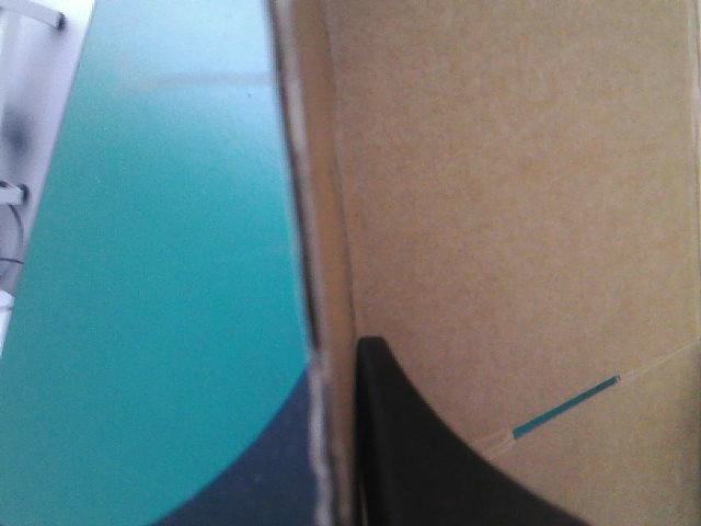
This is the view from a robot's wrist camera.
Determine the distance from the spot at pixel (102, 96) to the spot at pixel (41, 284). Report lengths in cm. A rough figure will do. Approximately 18 centimetres.
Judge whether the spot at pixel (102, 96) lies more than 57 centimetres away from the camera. no
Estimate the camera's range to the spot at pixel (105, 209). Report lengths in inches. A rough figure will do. Approximately 18 inches.
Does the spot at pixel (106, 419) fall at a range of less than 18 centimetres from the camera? no
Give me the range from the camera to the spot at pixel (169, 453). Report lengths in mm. Looks like 422 millimetres.
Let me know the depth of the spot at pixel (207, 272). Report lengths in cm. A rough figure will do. That's 40 centimetres.
